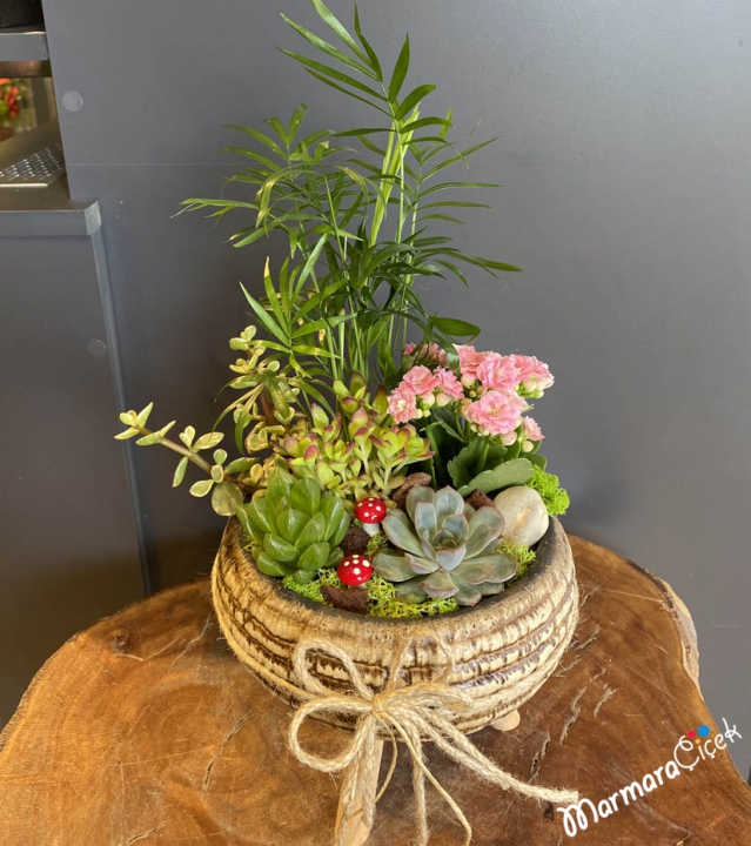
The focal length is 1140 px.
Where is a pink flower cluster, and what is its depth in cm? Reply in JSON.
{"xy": [476, 391], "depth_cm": 79.7}
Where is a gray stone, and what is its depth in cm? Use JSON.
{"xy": [522, 515], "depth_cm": 79.6}
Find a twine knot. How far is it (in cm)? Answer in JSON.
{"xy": [402, 724], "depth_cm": 69.4}
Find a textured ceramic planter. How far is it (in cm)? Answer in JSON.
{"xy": [467, 636], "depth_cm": 72.0}
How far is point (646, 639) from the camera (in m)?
0.916
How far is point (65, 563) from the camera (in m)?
1.049
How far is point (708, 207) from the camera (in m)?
0.944
